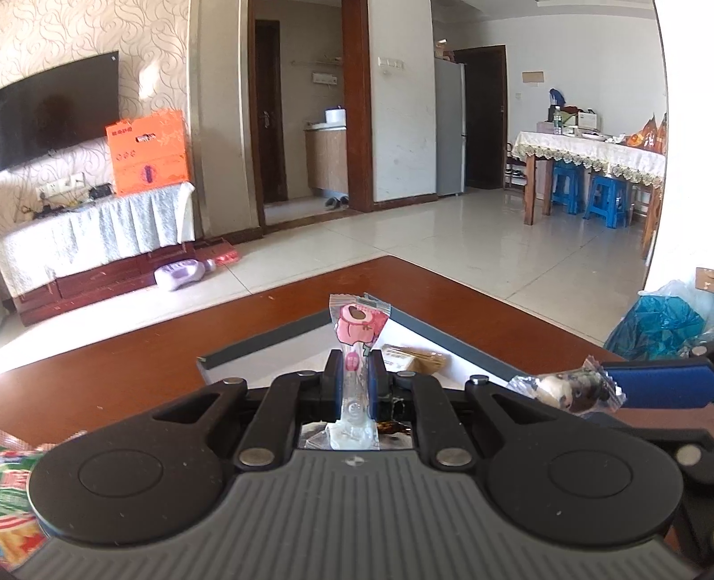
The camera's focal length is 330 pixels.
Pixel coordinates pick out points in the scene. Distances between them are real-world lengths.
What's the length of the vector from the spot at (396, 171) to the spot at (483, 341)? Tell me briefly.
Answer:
Somewhere around 9.1 ft.
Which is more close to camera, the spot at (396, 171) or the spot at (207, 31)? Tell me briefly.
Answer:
That's the spot at (207, 31).
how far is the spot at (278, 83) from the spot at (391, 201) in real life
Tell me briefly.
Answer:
Approximately 6.0 ft.
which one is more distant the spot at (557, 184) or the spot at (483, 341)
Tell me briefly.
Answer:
I think the spot at (557, 184).
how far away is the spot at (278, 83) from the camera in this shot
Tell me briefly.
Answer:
10.2 ft from the camera.
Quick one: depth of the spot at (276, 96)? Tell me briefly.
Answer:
That's 10.3 ft.
